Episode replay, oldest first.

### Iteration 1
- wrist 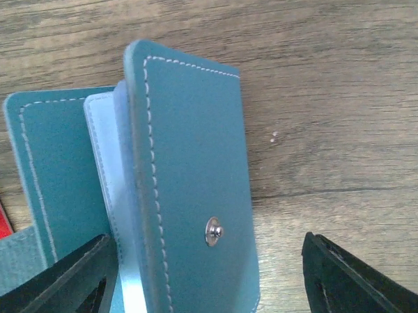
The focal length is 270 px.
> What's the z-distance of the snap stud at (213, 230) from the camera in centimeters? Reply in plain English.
Looking through the camera, the snap stud at (213, 230) is about 8 centimeters away.

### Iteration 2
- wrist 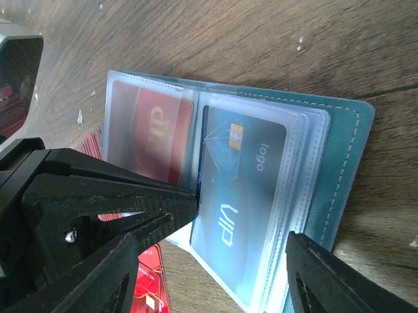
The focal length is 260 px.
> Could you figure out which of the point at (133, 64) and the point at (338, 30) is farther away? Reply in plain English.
Depth comparison of the point at (133, 64) and the point at (338, 30): the farther is the point at (133, 64).
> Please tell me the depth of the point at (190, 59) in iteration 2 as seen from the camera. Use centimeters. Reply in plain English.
From where the picture was taken, the point at (190, 59) in iteration 2 is about 15 centimeters away.
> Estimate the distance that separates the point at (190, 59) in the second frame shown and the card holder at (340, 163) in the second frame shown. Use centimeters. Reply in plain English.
In the real scene, the point at (190, 59) in the second frame shown and the card holder at (340, 163) in the second frame shown are separated by 10 centimeters, point to point.
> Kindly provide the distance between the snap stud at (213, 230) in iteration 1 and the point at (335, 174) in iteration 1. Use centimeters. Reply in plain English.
The point at (335, 174) in iteration 1 lies at a distance from the snap stud at (213, 230) in iteration 1 of about 8 centimeters.
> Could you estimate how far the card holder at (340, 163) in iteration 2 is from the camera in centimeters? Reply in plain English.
The distance between the lens and the card holder at (340, 163) in iteration 2 is 9 centimeters.
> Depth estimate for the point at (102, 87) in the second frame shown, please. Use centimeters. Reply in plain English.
The camera is separated from the point at (102, 87) in the second frame shown by 23 centimeters.
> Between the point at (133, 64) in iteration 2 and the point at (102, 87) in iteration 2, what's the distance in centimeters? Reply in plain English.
The estimated distance from the point at (102, 87) in iteration 2 to the point at (133, 64) in iteration 2 is 5 centimeters.
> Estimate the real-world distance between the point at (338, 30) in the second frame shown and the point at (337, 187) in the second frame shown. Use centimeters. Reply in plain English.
Measured point to point, the point at (338, 30) in the second frame shown and the point at (337, 187) in the second frame shown are 6 centimeters apart.
